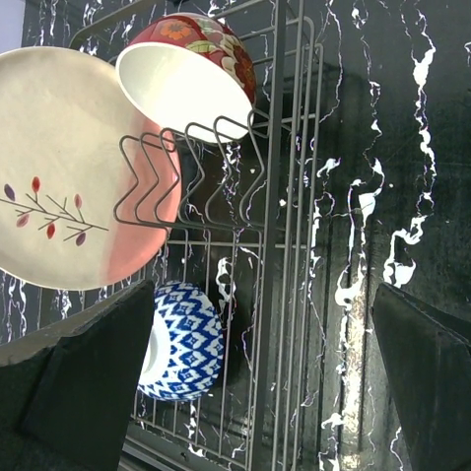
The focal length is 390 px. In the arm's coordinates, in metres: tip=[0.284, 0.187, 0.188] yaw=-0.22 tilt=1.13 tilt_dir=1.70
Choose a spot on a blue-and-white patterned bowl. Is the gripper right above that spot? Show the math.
Blue-and-white patterned bowl: at (184, 352)
Going straight down, the gripper lands at: (398, 293)
Gap right in the image ≈ -0.163 m
Gap up in the image ≈ -0.049 m
Image right, in the arm's axes = (cos(yaw), sin(yaw)) = (cos(-0.22), sin(-0.22)) = (0.976, -0.218)
Image up, in the arm's axes = (-sin(yaw), cos(yaw)) = (0.218, 0.976)
Move = gap right × image right + gap up × image up = -0.163 × (0.976, -0.218) + (-0.049) × (0.218, 0.976) = (-0.170, -0.012) m
Goal = tip + move = (0.284, 0.187) + (-0.170, -0.012) = (0.114, 0.175) m
Length of the move = √((-0.170)² + (-0.012)²) = 0.170 m
Lined up (within 0.02 m)? 0.170 ≥ 0.02, so no
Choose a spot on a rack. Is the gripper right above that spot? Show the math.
Rack: at (241, 243)
Going straight down, the gripper lands at: (398, 293)
Gap right in the image ≈ -0.146 m
Gap up in the image ≈ 0.049 m
Image right, in the arm's axes = (cos(yaw), sin(yaw)) = (cos(-0.22), sin(-0.22)) = (0.976, -0.218)
Image up, in the arm's axes = (-sin(yaw), cos(yaw)) = (0.218, 0.976)
Move = gap right × image right + gap up × image up = -0.146 × (0.976, -0.218) + 0.049 × (0.218, 0.976) = (-0.132, 0.080) m
Goal = tip + move = (0.284, 0.187) + (-0.132, 0.080) = (0.152, 0.267) m
Length of the move = √((-0.132)² + 0.080²) = 0.154 m
Lined up (within 0.02 m)? 0.154 ≥ 0.02, so no
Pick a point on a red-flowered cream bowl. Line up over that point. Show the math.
Red-flowered cream bowl: at (184, 71)
Going straight down, the gripper lands at: (398, 293)
Gap right in the image ≈ -0.114 m
Gap up in the image ≈ 0.165 m
Image right, in the arm's axes = (cos(yaw), sin(yaw)) = (cos(-0.22), sin(-0.22)) = (0.976, -0.218)
Image up, in the arm's axes = (-sin(yaw), cos(yaw)) = (0.218, 0.976)
Move = gap right × image right + gap up × image up = -0.114 × (0.976, -0.218) + 0.165 × (0.218, 0.976) = (-0.075, 0.186) m
Goal = tip + move = (0.284, 0.187) + (-0.075, 0.186) = (0.209, 0.373) m
Length of the move = √((-0.075)² + 0.186²) = 0.201 m
Lined up to begin with (within 0.02 m)? 0.201 ≥ 0.02, so no
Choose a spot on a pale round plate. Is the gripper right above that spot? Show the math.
Pale round plate: at (37, 118)
Going straight down, the gripper lands at: (398, 293)
Gap right in the image ≈ -0.236 m
Gap up in the image ≈ 0.143 m
Image right, in the arm's axes = (cos(yaw), sin(yaw)) = (cos(-0.22), sin(-0.22)) = (0.976, -0.218)
Image up, in the arm's axes = (-sin(yaw), cos(yaw)) = (0.218, 0.976)
Move = gap right × image right + gap up × image up = -0.236 × (0.976, -0.218) + 0.143 × (0.218, 0.976) = (-0.199, 0.191) m
Goal = tip + move = (0.284, 0.187) + (-0.199, 0.191) = (0.085, 0.378) m
Length of the move = √((-0.199)² + 0.191²) = 0.276 m
Lined up (within 0.02 m)? 0.276 ≥ 0.02, so no
